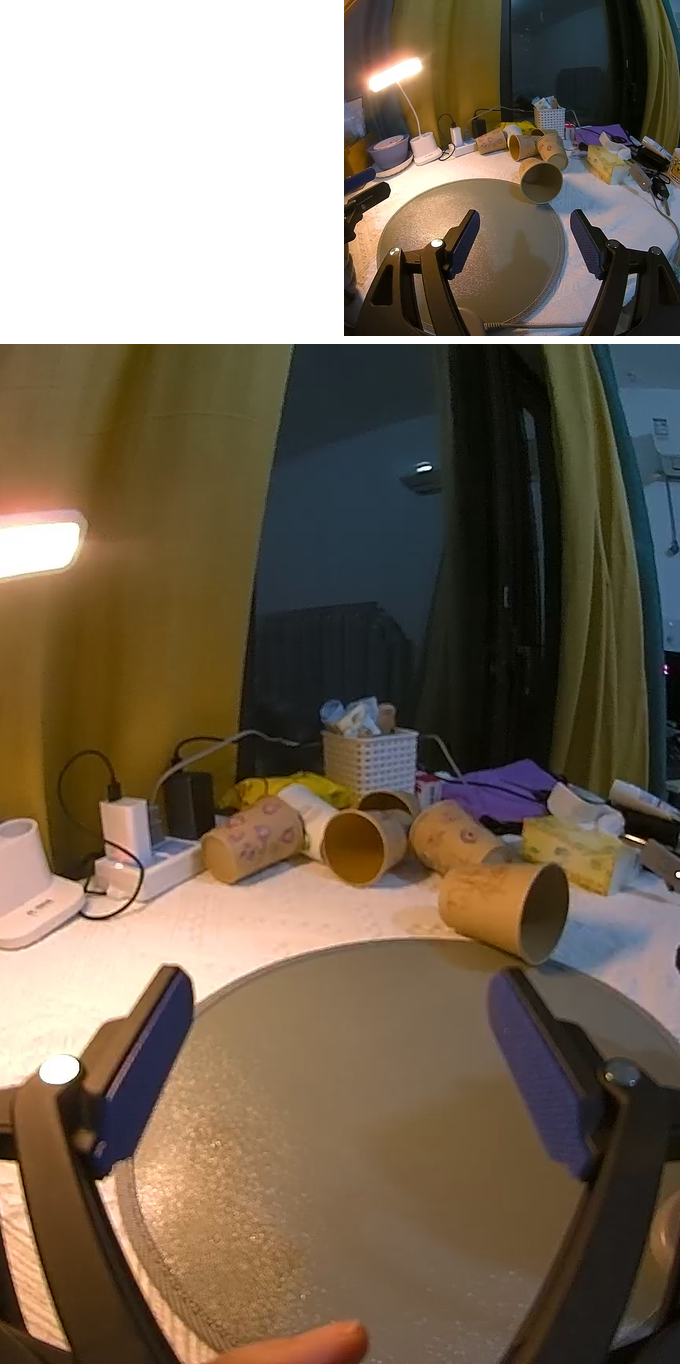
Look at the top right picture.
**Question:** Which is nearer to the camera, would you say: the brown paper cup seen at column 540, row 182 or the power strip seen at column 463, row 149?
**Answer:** the brown paper cup

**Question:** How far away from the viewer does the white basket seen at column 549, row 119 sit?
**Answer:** 51.5 cm

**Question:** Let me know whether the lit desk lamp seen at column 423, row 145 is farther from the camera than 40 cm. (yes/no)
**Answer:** yes

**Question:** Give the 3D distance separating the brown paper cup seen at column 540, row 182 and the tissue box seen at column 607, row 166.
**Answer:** 15.3 cm

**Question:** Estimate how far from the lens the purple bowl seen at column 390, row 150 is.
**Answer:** 37.2 cm

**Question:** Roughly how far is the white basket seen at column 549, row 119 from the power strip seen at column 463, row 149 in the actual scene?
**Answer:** 30.4 cm

